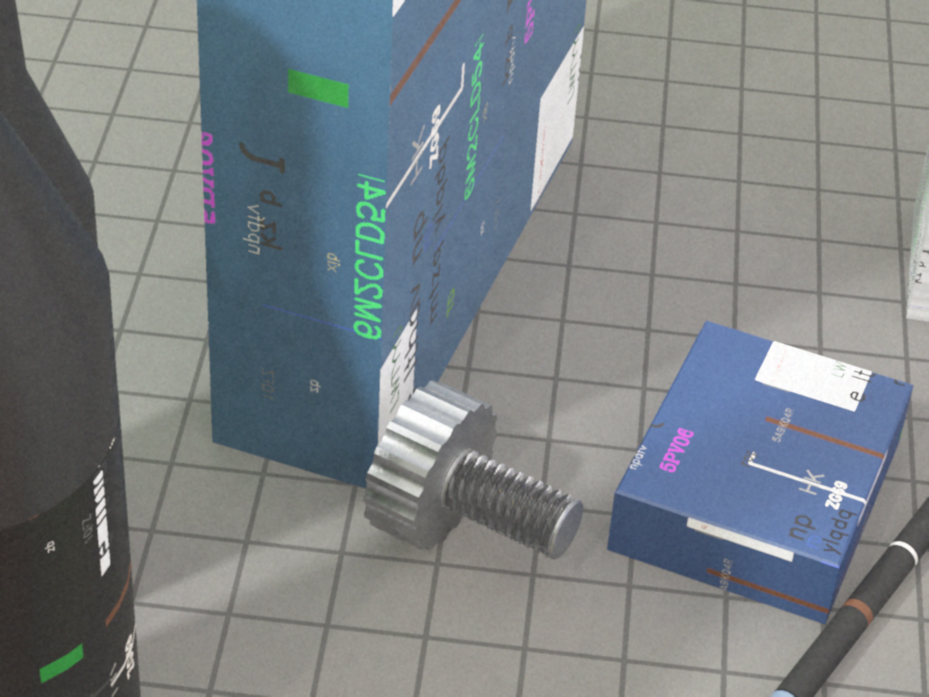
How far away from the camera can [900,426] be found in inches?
28.04

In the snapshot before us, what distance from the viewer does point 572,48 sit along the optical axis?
79.6cm

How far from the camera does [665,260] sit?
79.3cm

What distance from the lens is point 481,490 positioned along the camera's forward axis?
66.3cm

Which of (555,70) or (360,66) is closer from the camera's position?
(360,66)

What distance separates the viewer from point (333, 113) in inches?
24.04

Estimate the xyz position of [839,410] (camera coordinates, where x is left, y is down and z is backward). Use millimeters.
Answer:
(-116, 19, -702)

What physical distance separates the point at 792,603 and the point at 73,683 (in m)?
0.24

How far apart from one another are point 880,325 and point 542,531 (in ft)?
0.58

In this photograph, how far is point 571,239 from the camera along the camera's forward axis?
79.9cm

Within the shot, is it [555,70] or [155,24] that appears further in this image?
[155,24]

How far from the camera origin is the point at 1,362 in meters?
0.46

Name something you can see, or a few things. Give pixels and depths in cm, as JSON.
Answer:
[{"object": "bolt", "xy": [459, 478], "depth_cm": 66.8}]

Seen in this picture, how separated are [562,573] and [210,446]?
0.395ft

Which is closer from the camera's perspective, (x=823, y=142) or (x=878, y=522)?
(x=878, y=522)

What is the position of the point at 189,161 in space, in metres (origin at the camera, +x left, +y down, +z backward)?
(0.100, -0.068, -0.821)

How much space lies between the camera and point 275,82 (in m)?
0.61

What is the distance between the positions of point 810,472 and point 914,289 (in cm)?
11.4
